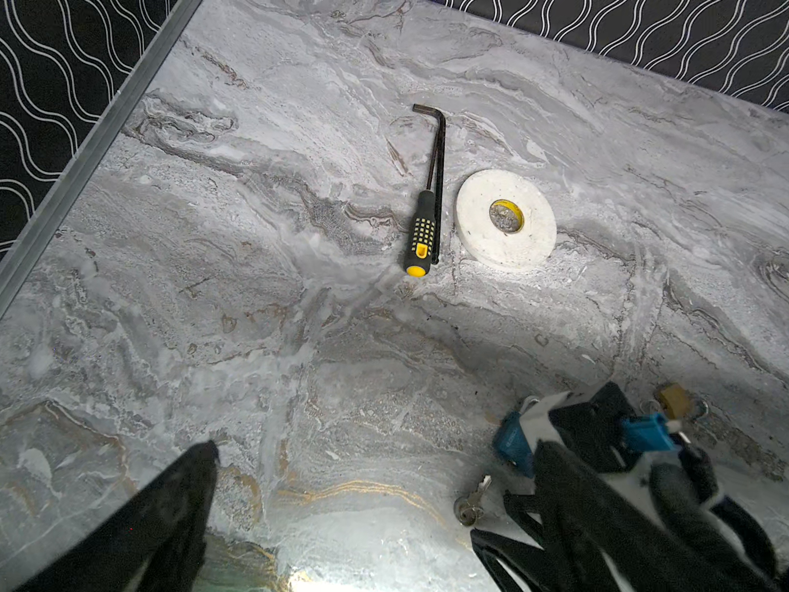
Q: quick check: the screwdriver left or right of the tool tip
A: Right!
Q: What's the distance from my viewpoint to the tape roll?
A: That's 35.6 cm.
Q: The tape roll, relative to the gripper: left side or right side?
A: Right, no doubt.
